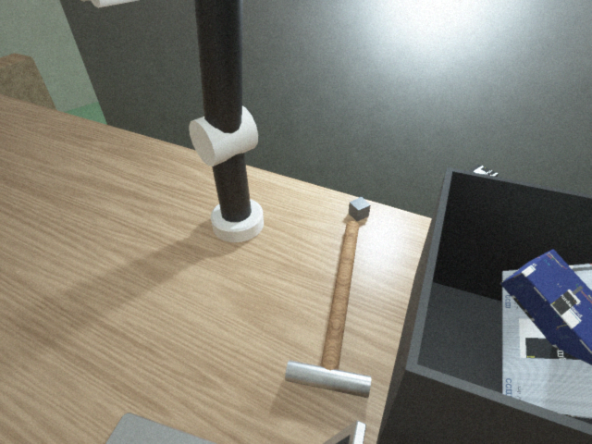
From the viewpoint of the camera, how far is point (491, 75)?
86.1 centimetres

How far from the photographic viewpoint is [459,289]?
62.2 cm

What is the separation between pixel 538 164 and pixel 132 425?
0.996m

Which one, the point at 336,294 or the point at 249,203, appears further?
the point at 249,203

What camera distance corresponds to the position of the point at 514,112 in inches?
34.84

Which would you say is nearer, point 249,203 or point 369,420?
point 369,420

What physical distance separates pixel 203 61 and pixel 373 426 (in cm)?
51.1

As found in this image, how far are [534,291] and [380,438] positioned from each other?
0.214 metres

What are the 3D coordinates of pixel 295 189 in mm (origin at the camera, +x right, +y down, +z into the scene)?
(-1, -72, 835)

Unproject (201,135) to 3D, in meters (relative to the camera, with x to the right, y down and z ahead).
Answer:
(-0.145, -0.132, 0.584)

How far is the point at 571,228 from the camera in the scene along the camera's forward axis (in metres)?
0.483

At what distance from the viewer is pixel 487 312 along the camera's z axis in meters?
0.590

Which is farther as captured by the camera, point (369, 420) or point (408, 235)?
point (408, 235)

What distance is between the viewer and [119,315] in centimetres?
60.0

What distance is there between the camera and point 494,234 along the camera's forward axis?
0.532 m

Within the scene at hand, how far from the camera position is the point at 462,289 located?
62.0 centimetres

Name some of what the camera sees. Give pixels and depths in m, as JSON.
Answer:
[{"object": "cube", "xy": [359, 209], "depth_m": 0.735}, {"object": "hammer", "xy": [335, 334], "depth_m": 0.541}]

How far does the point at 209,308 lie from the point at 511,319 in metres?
0.420
